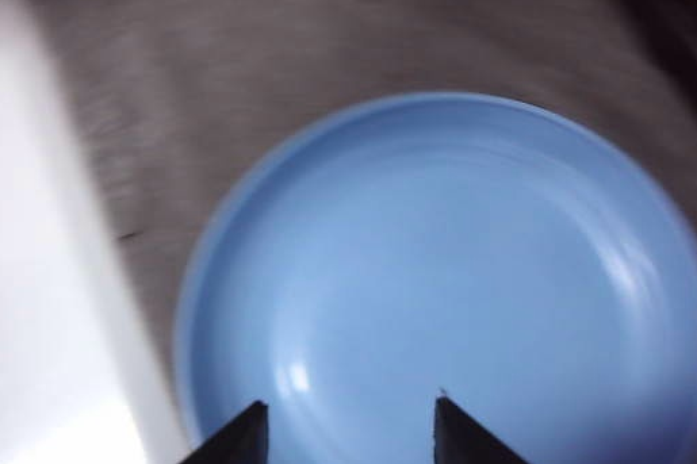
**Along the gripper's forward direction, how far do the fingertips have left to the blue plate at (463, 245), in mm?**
about 138 millimetres

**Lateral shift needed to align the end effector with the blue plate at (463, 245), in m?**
right by 0.047 metres

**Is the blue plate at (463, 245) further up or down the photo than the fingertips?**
up

